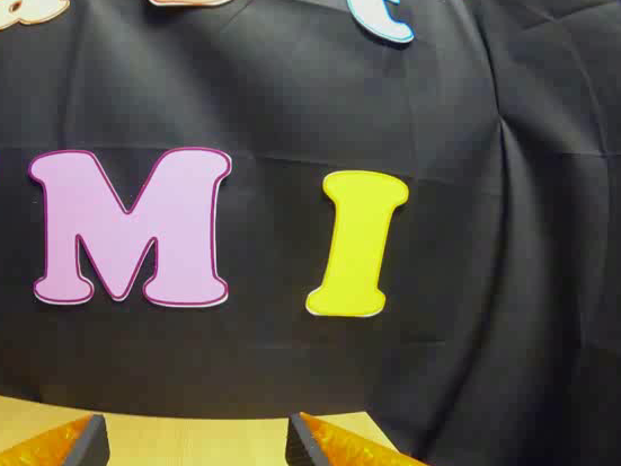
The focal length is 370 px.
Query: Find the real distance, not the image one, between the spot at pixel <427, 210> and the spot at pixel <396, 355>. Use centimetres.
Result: Straight-line distance, the spot at pixel <427, 210> to the spot at pixel <396, 355>: 35.0 centimetres.
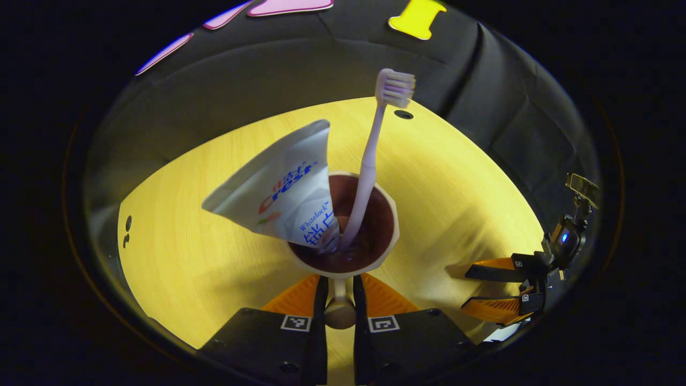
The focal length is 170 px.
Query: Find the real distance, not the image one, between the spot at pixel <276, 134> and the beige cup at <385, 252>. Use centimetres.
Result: Straight-line distance, the spot at pixel <276, 134> to the beige cup at <385, 252>: 32.2 centimetres.
